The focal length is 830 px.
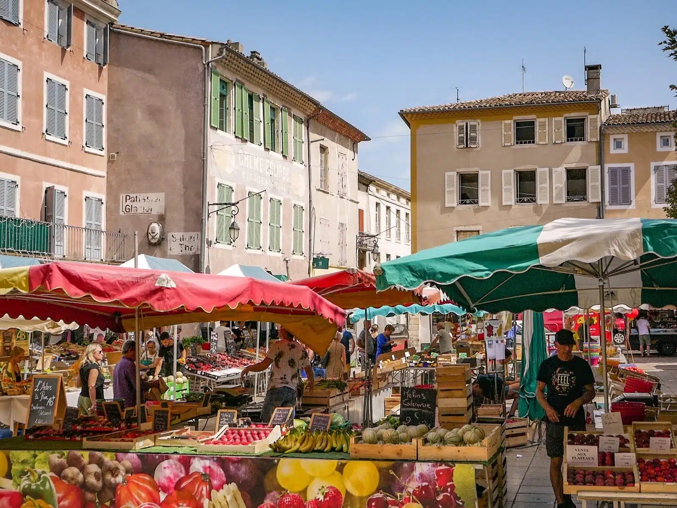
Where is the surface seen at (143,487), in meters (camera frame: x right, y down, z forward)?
(-1.76, 2.10, 7.44)

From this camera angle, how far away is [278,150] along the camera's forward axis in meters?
31.6

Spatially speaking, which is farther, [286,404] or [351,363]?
[351,363]

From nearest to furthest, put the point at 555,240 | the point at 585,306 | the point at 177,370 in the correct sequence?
the point at 555,240
the point at 585,306
the point at 177,370

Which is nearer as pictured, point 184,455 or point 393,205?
point 184,455

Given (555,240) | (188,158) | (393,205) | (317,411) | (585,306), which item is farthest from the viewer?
(393,205)

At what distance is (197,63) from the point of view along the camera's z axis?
26.4m

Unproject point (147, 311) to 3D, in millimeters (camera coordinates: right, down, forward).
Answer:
(-2282, 687, 9906)

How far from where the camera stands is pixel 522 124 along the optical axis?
3869cm

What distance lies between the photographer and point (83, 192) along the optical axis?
2483 cm

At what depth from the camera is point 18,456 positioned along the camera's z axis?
7.68m

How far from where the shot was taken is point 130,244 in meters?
26.0

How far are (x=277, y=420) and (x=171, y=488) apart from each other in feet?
4.45

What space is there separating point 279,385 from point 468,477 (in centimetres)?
449

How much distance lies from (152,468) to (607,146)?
112 ft

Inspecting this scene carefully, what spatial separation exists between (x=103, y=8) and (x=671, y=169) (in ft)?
82.9

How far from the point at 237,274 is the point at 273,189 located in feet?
54.0

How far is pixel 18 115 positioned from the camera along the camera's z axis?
21969mm

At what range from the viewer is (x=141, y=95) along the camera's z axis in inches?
1038

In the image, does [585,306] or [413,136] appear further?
[413,136]

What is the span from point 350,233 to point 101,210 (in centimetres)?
1630

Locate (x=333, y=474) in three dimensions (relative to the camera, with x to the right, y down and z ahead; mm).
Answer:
(-41, 1860, 6988)

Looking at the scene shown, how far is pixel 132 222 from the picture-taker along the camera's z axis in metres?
26.3
